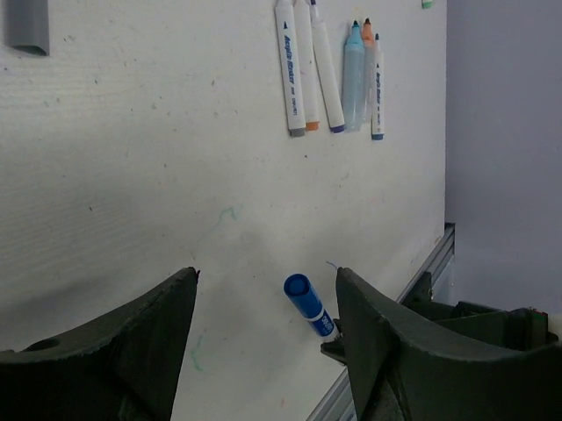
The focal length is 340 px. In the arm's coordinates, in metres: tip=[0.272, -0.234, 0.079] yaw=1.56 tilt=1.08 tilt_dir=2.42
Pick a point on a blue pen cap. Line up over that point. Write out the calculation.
Blue pen cap: at (297, 287)
Spot straight below the gripper: (172, 247)
Gap right in the image: about 0.040 m
Gap up in the image: about -0.021 m
Image right, in the arm's axes = (cos(yaw), sin(yaw)) = (cos(1.56), sin(1.56)) = (0.011, 1.000)
Image up, in the arm's axes = (-sin(yaw), cos(yaw)) = (-1.000, 0.011)
Move = gap right * image right + gap up * image up = 0.040 * (0.011, 1.000) + (-0.021) * (-1.000, 0.011) = (0.021, 0.040) m
Target = tip + move = (0.272, -0.234) + (0.021, 0.040) = (0.293, -0.194) m
Length of the move = sqrt(0.021^2 + 0.040^2) = 0.045 m
Lined up to begin with (within 0.02 m)? 0.045 >= 0.02, so no
